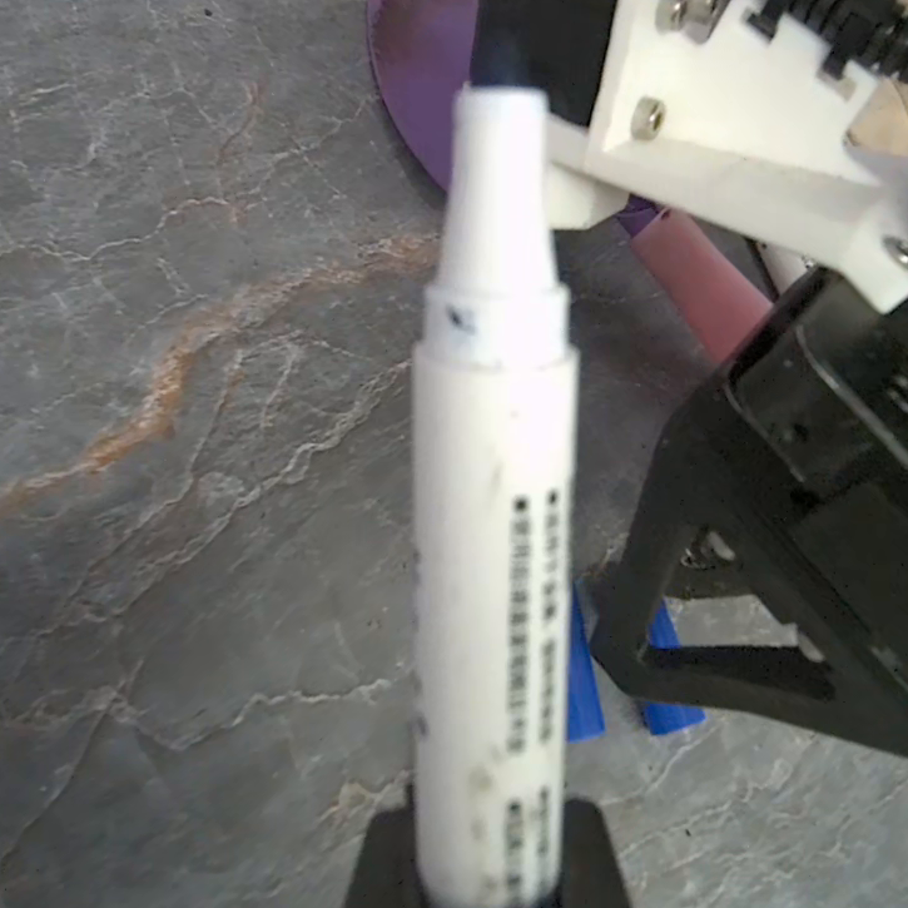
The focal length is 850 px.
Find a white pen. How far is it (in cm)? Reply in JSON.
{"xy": [495, 358], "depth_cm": 6.2}
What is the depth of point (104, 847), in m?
0.165
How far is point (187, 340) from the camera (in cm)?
20.7
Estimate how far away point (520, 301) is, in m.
0.063
